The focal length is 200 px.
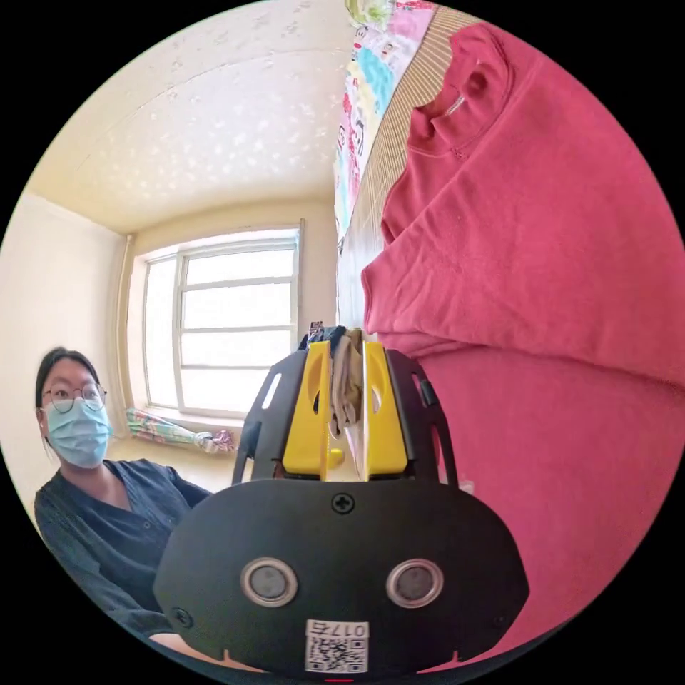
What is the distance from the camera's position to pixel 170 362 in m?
1.800

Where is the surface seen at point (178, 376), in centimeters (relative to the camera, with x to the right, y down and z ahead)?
(-182.9, 33.1, 180.8)

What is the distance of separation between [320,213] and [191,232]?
129.1 cm

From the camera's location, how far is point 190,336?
5.920ft

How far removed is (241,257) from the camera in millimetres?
1733

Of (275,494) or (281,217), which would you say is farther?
(281,217)

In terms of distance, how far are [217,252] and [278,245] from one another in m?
0.652

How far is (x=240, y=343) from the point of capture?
1.860 m

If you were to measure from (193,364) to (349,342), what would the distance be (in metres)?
2.149

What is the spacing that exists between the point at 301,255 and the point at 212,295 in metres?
1.023

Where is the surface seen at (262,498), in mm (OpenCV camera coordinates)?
(-21, 42, 43)

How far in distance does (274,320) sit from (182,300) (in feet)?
3.665

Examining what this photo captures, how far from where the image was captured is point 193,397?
1872 millimetres

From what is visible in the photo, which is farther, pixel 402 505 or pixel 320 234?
pixel 320 234

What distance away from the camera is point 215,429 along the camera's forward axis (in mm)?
1775

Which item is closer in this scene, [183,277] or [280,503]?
[280,503]

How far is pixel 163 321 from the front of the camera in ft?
5.703

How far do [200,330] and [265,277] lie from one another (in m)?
0.883

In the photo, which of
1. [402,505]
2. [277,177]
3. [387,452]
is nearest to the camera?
[402,505]

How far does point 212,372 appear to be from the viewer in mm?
1866

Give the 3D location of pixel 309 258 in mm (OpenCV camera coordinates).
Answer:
(-254, -754, 1592)

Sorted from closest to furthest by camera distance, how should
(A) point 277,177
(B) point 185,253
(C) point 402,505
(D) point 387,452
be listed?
(C) point 402,505, (D) point 387,452, (A) point 277,177, (B) point 185,253

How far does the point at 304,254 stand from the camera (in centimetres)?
158.3
